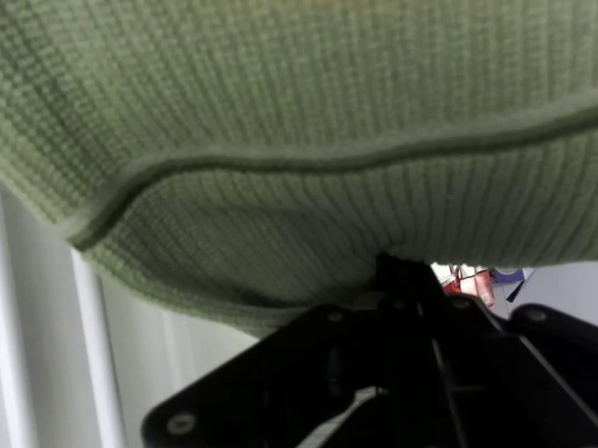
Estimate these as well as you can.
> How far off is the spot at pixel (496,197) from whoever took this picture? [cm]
11.4 cm
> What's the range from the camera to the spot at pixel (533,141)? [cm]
9.8 cm
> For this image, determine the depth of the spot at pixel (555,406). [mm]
78 mm
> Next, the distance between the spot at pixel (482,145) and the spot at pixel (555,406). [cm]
5.5 cm
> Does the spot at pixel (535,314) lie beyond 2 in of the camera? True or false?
true
